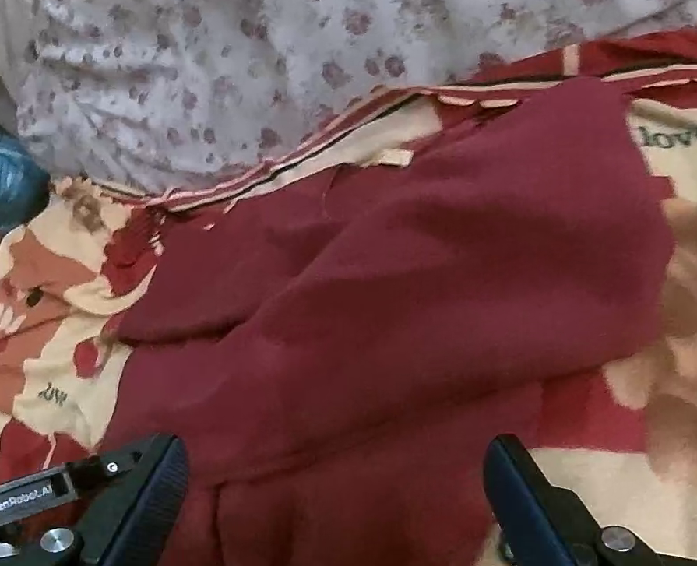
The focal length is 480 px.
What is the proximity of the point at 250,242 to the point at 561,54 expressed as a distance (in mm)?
314

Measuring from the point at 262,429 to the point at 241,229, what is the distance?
0.263m

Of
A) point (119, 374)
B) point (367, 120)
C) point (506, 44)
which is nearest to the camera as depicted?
point (506, 44)

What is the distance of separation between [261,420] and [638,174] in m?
0.210

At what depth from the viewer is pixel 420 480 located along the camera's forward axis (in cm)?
17.3

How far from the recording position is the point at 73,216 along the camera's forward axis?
0.646 metres

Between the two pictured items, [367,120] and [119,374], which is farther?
[367,120]

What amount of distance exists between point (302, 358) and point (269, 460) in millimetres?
55

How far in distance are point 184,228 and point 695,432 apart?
22.99 inches

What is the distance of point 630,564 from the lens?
62 mm

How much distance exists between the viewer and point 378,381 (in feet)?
0.661

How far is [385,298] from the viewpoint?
8.47 inches

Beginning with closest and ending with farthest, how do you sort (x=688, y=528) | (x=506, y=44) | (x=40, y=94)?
(x=688, y=528) < (x=506, y=44) < (x=40, y=94)

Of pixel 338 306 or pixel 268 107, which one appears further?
pixel 268 107

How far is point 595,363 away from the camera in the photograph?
0.555 feet

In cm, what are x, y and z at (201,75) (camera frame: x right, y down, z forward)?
(-18.3, -26.6, 54.9)

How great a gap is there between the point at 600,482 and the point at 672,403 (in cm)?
4.0

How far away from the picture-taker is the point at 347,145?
18.22 inches

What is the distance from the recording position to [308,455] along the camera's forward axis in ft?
0.667

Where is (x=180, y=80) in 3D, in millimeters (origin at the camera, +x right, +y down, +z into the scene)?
(-219, -273, 572)

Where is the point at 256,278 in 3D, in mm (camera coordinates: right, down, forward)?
(-70, -4, 362)

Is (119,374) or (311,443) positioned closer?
(311,443)

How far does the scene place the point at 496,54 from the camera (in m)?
0.370
